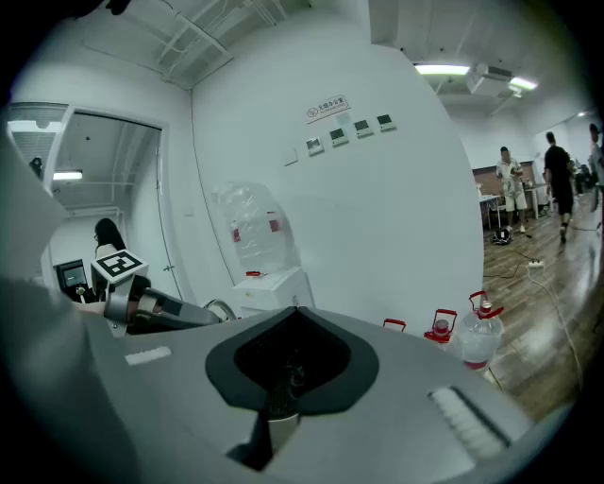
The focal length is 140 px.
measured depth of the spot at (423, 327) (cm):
60.9
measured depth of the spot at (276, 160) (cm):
77.4
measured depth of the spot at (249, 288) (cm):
59.5
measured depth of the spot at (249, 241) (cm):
61.2
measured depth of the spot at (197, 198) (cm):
106.2
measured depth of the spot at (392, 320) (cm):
55.3
